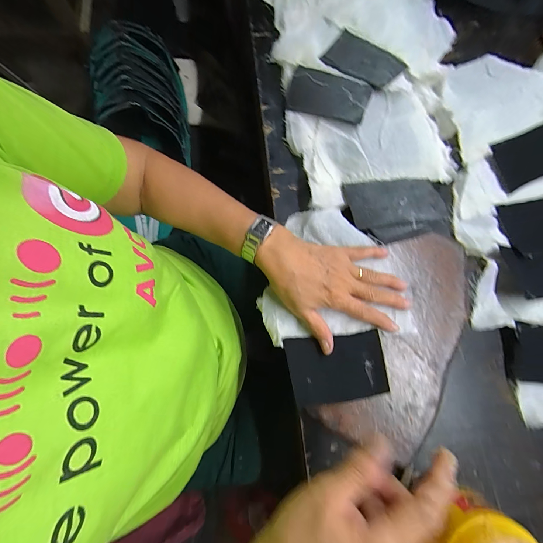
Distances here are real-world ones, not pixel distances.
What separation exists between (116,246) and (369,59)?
0.395m

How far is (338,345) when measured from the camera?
0.306m

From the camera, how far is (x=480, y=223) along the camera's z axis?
35.3 centimetres

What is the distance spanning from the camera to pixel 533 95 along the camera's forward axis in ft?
1.185

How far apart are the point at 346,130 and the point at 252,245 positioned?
216 millimetres

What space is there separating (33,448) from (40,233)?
12.4 centimetres

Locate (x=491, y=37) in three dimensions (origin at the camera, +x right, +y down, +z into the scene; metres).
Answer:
(0.330, -0.351, 0.394)

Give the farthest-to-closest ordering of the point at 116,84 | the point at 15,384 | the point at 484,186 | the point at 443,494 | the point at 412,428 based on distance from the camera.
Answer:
the point at 116,84, the point at 484,186, the point at 412,428, the point at 443,494, the point at 15,384

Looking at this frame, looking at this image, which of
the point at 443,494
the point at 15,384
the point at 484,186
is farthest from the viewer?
the point at 484,186

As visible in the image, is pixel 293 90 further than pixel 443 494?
Yes

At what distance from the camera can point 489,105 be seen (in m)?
0.360

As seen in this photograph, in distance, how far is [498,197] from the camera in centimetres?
35.5

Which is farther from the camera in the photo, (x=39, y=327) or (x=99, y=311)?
(x=99, y=311)

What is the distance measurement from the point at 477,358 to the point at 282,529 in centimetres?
29.1

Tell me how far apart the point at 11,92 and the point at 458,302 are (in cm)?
47.1

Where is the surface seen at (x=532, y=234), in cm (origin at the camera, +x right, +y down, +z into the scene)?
(34.2, -4.9, 34.4)

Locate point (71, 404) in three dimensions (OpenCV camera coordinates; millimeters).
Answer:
(-125, 84, 165)

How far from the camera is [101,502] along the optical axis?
0.549ft

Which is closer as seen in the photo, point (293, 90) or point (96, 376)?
point (96, 376)

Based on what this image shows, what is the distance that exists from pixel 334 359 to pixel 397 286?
4.51 inches

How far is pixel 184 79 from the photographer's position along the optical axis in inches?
26.36

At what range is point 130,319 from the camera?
21.3 cm

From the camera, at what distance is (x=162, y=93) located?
0.528 m
